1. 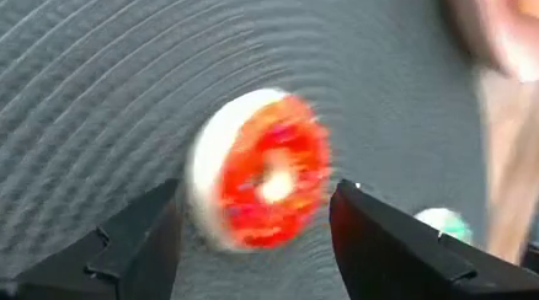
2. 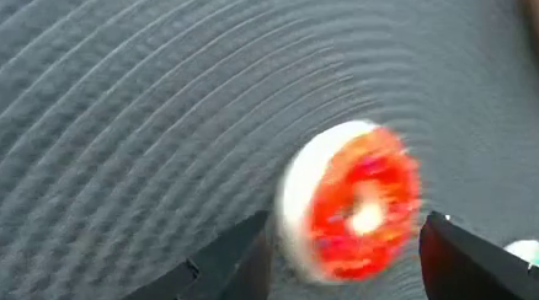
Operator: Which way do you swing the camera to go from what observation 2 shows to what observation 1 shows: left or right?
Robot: right
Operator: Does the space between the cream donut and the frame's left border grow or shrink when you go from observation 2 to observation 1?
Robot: shrink
